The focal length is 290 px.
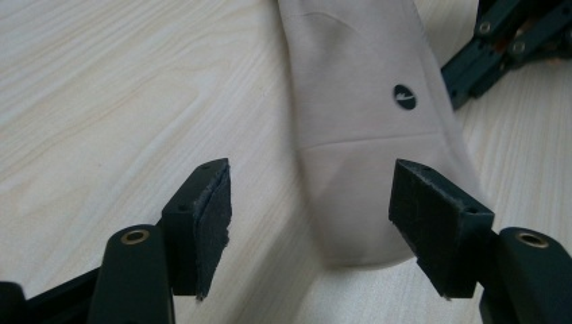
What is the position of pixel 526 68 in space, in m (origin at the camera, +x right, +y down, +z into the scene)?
(0.189, -0.074, 0.228)

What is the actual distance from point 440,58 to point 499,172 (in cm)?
9.4

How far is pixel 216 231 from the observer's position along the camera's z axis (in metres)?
0.085

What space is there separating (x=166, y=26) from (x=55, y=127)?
9.1 cm

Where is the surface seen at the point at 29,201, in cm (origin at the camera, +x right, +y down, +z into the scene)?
(-11.3, 1.7, 12.8)

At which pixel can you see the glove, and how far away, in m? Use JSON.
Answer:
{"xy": [364, 101], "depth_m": 0.163}

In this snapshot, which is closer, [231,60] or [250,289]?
[250,289]

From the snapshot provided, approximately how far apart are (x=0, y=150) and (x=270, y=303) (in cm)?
14.3

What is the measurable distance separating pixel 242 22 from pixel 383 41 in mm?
96

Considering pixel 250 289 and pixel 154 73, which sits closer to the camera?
pixel 250 289

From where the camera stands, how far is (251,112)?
16.8 cm

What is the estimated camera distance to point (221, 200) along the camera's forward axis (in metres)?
0.091

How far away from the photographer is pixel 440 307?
0.136m

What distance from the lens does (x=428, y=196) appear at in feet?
0.269

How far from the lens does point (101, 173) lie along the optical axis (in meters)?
0.139

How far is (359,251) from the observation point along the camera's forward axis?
129mm

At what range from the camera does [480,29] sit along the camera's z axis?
0.527ft
